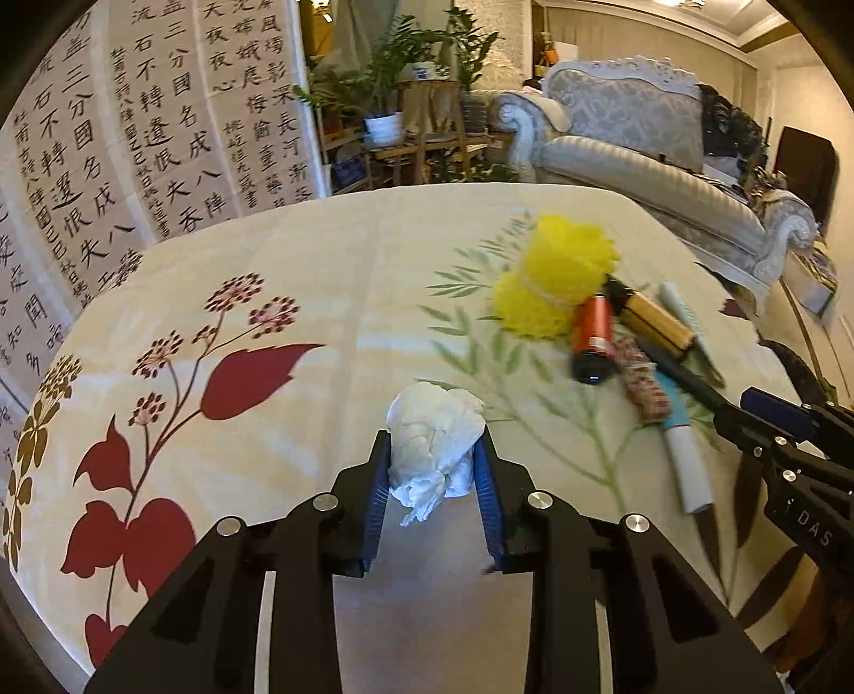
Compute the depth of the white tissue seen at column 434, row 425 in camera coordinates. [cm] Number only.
10.5

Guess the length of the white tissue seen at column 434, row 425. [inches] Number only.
1.7

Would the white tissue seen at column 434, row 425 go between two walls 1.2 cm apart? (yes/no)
no

